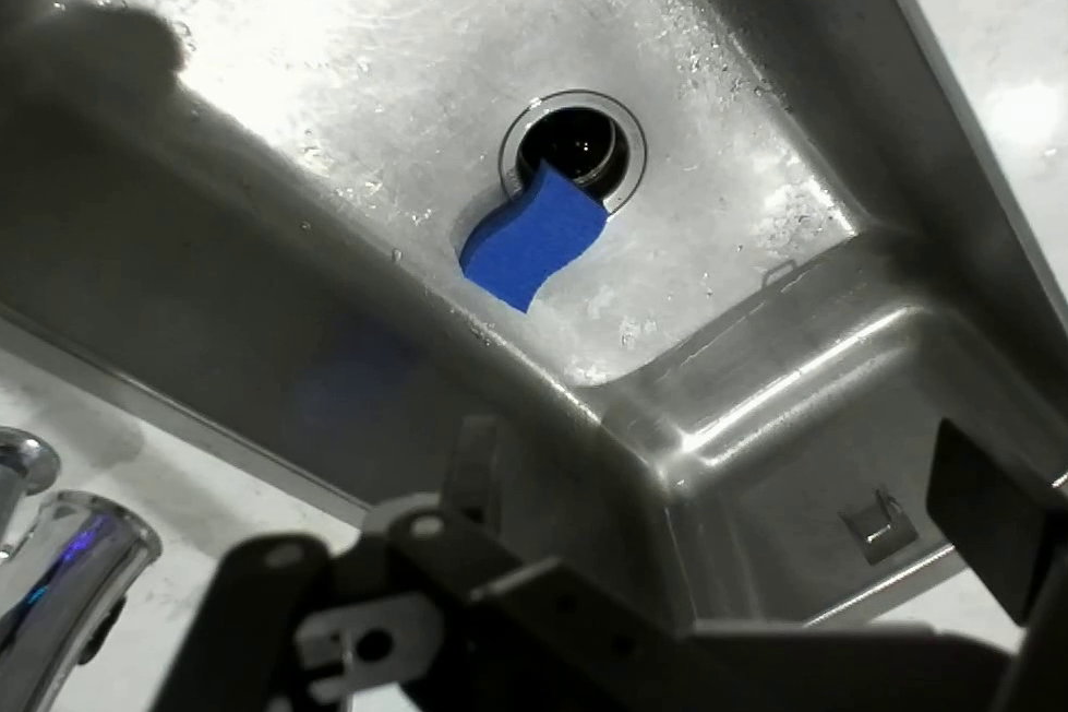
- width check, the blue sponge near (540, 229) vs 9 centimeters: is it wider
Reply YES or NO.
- NO
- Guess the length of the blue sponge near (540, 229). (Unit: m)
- ~0.112 meters
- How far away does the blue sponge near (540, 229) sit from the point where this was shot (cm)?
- ~64.2 centimeters
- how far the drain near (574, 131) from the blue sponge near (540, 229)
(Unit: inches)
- ~3.2 inches
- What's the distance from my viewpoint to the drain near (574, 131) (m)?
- ~0.626 meters
